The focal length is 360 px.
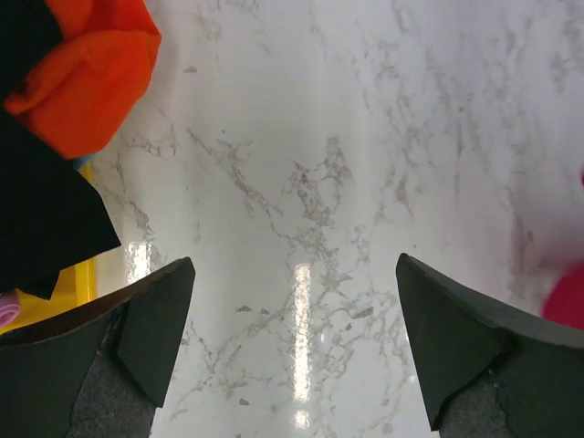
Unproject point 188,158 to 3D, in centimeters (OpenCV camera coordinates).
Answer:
(-9.9, -5.6, 32.4)

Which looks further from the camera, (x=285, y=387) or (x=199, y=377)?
(x=285, y=387)

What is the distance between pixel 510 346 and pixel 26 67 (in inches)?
9.73

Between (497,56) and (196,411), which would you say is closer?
(196,411)

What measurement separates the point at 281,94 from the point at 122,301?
0.292 meters

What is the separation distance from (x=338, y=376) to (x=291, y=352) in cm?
6.0

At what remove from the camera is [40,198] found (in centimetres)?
20.9

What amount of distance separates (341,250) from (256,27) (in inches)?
9.13

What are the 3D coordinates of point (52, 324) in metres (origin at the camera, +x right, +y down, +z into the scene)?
(-0.055, 0.024, 0.080)

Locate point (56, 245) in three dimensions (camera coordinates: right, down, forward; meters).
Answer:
(-0.156, 0.017, 0.229)

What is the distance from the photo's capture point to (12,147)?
190mm

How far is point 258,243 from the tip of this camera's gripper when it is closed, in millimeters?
198

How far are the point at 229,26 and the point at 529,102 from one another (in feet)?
1.190

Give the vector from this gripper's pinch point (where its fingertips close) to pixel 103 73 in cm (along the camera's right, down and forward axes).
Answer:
(-11.9, -11.0, 7.2)

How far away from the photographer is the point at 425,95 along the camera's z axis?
391 mm

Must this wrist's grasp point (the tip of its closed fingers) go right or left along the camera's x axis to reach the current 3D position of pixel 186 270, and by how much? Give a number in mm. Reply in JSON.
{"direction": "left", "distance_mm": 42}

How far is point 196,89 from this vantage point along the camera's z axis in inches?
12.76

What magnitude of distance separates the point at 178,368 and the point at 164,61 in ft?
0.912

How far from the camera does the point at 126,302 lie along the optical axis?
0.306 ft

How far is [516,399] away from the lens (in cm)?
6.8

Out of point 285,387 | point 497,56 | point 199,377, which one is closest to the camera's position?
point 199,377

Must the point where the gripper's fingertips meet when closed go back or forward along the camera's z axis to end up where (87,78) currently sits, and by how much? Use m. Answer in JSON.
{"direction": "forward", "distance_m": 0.065}

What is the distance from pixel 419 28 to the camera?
38.6 centimetres

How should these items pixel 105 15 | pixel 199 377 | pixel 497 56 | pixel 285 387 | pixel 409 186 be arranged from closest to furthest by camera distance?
1. pixel 105 15
2. pixel 199 377
3. pixel 285 387
4. pixel 409 186
5. pixel 497 56

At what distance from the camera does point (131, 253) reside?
12.34 inches

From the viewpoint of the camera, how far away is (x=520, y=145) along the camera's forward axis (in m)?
0.429

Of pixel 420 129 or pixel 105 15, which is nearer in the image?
pixel 105 15
